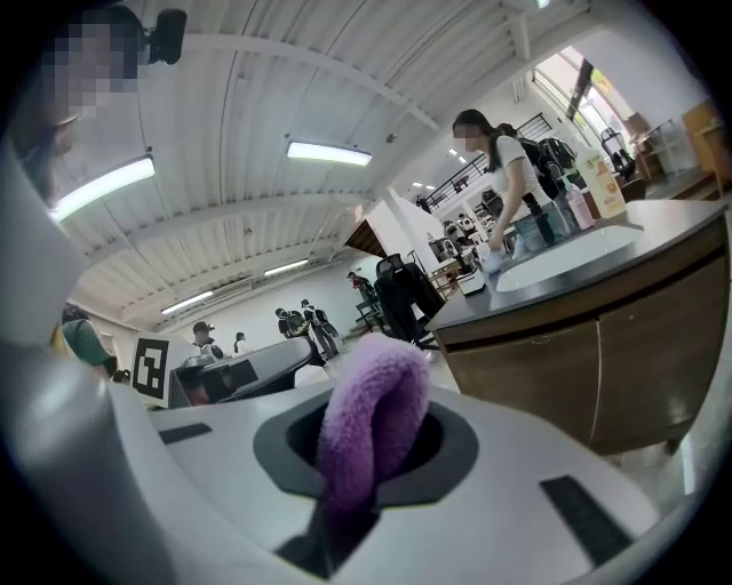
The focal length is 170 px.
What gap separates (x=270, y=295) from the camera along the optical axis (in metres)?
4.482

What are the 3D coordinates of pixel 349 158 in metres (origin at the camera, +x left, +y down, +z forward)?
(0.246, -1.719, 1.856)

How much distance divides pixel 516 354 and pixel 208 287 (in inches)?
200.05

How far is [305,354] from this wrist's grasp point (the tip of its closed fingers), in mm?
69

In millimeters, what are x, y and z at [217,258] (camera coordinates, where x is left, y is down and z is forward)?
(2872, -666, 2647)

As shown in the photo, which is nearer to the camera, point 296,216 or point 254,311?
point 296,216

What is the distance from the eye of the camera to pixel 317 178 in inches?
92.80

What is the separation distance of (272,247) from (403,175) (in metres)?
3.134

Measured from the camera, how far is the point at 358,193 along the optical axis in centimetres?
328.8

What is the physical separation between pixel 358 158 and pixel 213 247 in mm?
2735

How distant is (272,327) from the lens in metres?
4.269

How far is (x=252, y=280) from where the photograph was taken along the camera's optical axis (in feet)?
13.176

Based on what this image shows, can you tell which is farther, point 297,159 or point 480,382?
point 297,159

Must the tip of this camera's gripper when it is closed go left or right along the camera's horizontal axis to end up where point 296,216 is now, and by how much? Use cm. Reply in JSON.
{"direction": "left", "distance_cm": 136.8}

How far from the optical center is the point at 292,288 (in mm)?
4792

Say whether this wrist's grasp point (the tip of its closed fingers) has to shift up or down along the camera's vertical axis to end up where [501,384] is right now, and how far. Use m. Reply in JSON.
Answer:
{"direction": "down", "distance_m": 0.189}

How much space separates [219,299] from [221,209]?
2838 mm

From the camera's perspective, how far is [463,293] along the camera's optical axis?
0.525m

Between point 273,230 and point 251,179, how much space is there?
134.7 cm

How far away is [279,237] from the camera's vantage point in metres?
3.314

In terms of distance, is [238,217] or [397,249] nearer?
[238,217]

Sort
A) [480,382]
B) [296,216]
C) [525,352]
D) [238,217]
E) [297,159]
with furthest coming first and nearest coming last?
[296,216], [238,217], [297,159], [480,382], [525,352]

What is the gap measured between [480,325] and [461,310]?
8.5cm

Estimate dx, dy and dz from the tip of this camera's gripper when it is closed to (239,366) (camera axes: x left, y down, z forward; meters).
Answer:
(0.107, 0.011, 0.019)

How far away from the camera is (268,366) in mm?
134

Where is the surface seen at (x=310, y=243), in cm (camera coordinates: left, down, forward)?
(150.9, -129.1, 425.9)

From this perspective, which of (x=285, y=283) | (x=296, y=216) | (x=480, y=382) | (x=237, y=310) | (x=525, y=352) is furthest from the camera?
(x=285, y=283)
